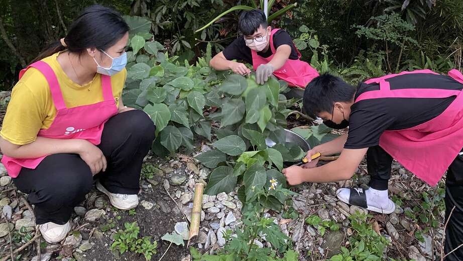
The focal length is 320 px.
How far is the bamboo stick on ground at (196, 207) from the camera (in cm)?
166.0
